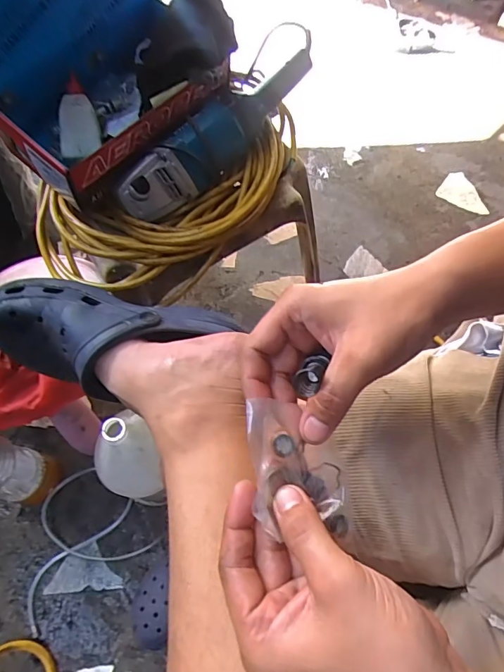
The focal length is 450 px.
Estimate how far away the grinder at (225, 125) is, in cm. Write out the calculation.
Edge pixels: (126, 213), (311, 63)
Physical span ≈ 37.5 cm
Span in pixels = sqrt((311 - 126)^2 + (213 - 63)^2) = 238 px
Distance = focal length * physical span / span in pixels = 450 * 37.5 / 238 = 70.9 cm
